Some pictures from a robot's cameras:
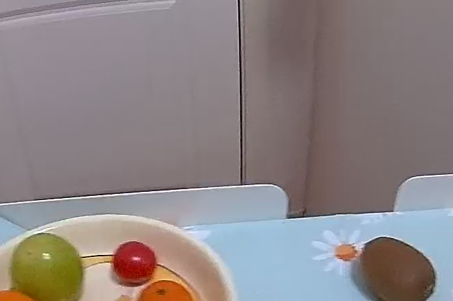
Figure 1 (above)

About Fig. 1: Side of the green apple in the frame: left.
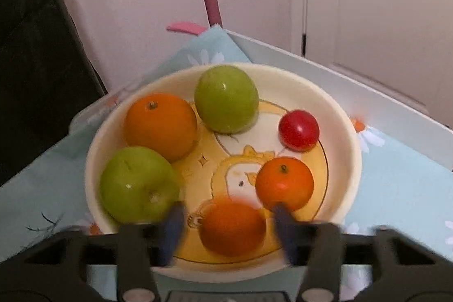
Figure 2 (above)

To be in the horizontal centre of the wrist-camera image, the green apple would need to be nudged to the right.
